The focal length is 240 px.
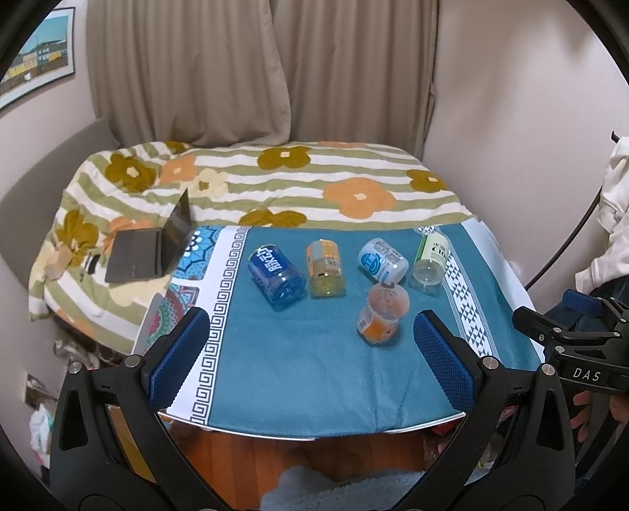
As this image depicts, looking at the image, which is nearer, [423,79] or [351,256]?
[351,256]

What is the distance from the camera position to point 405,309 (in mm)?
293

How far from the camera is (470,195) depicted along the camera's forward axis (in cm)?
104.8

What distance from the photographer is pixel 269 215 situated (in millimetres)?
868

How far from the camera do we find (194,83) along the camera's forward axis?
1.111 m

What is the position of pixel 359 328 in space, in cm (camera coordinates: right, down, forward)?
(6.8, 13.0, 33.9)

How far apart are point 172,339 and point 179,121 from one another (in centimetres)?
163.8

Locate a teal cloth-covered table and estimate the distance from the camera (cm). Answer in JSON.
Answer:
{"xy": [315, 377], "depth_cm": 30.0}

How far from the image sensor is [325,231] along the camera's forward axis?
0.532 metres

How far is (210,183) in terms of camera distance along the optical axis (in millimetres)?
1032

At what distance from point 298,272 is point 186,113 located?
1445 millimetres

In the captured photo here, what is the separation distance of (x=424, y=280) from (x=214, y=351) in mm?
374

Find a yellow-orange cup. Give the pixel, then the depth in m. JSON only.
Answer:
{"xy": [325, 268], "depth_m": 0.375}

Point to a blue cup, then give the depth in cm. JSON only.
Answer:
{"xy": [277, 272], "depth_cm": 36.1}

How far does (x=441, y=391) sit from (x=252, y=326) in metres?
0.311

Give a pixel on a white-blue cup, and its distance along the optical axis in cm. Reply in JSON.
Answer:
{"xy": [382, 264], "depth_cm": 39.0}

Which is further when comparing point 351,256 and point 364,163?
point 364,163

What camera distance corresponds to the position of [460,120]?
1.018 metres

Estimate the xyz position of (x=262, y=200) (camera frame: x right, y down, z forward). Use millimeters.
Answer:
(-203, -161, 938)

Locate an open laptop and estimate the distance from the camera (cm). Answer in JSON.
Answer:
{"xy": [151, 252], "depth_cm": 72.0}

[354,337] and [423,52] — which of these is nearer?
[354,337]

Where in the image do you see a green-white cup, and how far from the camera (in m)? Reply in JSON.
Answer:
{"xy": [429, 262], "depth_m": 0.387}

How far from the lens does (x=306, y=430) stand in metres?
0.240
